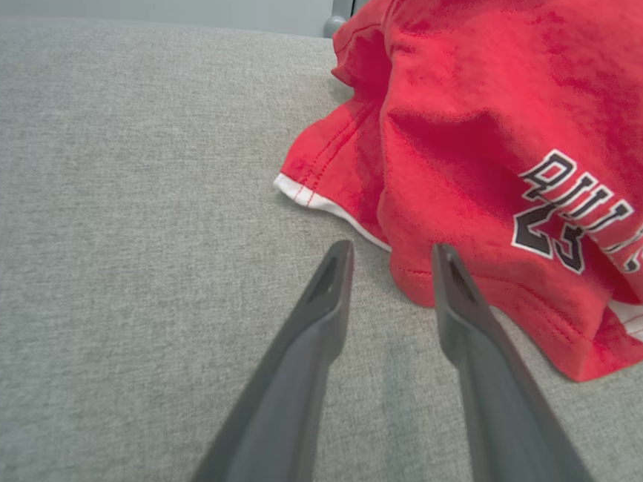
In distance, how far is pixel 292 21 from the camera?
584 millimetres

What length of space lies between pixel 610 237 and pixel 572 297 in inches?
1.19

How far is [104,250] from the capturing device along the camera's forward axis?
14.5 centimetres

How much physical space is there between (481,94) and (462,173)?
0.086 feet

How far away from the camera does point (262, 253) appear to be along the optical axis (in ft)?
0.494

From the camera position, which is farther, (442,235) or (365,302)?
(365,302)

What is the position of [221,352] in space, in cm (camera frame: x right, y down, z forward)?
(-3.3, 3.7, 12.8)

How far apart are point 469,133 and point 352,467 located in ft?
0.363

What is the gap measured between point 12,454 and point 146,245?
0.072 m

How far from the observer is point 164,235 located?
15.2 centimetres

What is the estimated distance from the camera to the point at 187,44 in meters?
0.248

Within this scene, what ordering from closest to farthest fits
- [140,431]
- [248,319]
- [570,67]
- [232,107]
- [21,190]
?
[570,67] < [140,431] < [248,319] < [21,190] < [232,107]

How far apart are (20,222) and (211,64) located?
0.457 feet

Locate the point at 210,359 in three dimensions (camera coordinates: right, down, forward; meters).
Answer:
(-0.036, 0.039, 0.127)

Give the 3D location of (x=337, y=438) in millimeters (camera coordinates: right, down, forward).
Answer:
(5, 63, 116)

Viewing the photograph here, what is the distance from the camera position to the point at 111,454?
110 millimetres

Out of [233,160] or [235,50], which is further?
[235,50]

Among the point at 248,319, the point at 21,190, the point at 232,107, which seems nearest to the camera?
the point at 248,319

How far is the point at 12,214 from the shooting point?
0.151m

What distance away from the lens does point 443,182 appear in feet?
0.388

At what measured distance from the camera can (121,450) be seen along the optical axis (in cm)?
11.1

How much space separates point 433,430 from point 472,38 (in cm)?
12.9

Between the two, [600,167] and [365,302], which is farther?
[365,302]
